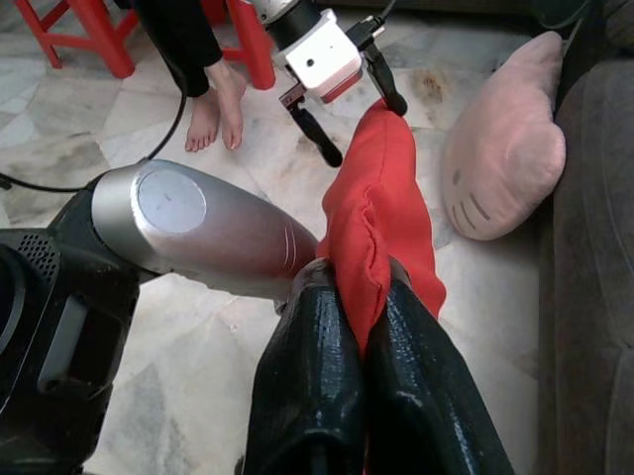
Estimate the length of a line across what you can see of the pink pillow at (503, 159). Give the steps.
Physical size ~ 38.3 cm
Endpoints: (503, 64), (503, 234)
Apparent size = 234 - 64 = 170 px
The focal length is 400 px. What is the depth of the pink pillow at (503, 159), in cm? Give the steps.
Distance from the camera = focal length * physical size / apparent size = 400 * 38.3 / 170 = 90.1 cm
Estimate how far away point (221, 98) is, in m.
1.10
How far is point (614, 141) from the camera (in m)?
0.66
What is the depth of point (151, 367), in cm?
93.7
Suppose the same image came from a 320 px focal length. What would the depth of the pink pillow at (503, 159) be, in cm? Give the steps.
Distance from the camera = focal length * physical size / apparent size = 320 * 38.3 / 170 = 72.1 cm
